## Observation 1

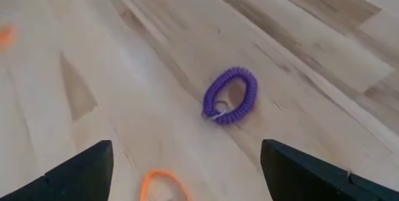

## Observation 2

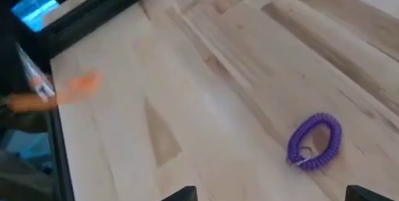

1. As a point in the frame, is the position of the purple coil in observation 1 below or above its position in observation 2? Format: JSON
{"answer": "above"}
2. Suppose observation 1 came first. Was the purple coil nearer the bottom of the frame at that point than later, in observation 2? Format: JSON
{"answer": "no"}
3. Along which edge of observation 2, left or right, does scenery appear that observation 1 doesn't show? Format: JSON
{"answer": "left"}
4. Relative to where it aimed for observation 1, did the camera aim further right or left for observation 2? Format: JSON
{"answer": "left"}
